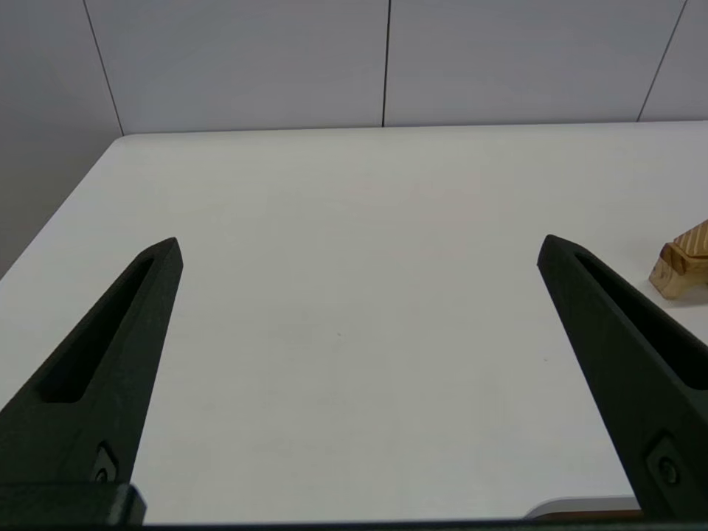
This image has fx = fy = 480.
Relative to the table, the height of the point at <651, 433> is 212 mm.
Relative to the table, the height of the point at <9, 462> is 226 mm.
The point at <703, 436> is 222 mm above the table.
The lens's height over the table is 286 mm.
